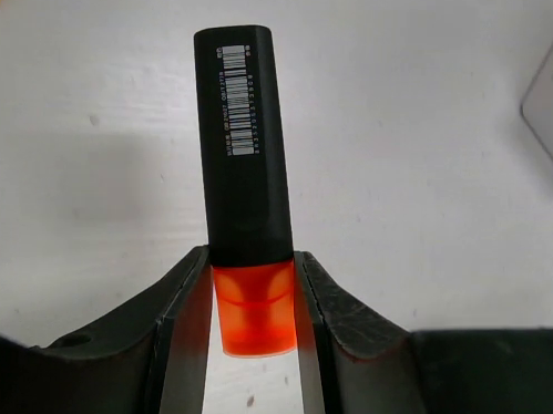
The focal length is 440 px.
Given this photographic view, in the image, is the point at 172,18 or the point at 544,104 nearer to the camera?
the point at 172,18

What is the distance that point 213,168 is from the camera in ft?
0.44

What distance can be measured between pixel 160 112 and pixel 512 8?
29.2 centimetres

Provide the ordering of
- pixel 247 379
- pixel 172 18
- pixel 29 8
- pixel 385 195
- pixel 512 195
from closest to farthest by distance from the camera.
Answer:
pixel 29 8
pixel 172 18
pixel 247 379
pixel 385 195
pixel 512 195

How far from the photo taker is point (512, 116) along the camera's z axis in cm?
34.4

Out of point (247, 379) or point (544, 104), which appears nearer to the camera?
point (247, 379)

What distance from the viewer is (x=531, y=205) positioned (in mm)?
358

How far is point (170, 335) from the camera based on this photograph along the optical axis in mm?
77

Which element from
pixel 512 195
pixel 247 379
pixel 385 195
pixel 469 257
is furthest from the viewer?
pixel 512 195

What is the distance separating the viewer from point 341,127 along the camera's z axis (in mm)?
269

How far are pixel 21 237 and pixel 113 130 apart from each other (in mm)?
64

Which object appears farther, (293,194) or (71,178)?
(293,194)

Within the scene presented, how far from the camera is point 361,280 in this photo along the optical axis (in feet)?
0.92

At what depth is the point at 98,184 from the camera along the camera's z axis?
206mm

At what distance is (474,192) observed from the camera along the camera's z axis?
32.6 centimetres

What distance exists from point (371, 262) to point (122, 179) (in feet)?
0.53

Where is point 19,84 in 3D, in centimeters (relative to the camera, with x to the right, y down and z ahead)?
(-11.4, -5.4, 18.9)

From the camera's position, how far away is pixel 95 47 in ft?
0.67

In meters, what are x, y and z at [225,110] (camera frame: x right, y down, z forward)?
(-0.015, -0.029, 0.131)

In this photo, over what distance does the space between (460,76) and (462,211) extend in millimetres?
98

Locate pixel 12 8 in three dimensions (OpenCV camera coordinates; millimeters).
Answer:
(-116, -87, 187)

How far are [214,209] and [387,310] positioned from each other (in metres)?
0.19

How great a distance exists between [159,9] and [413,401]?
0.748 ft
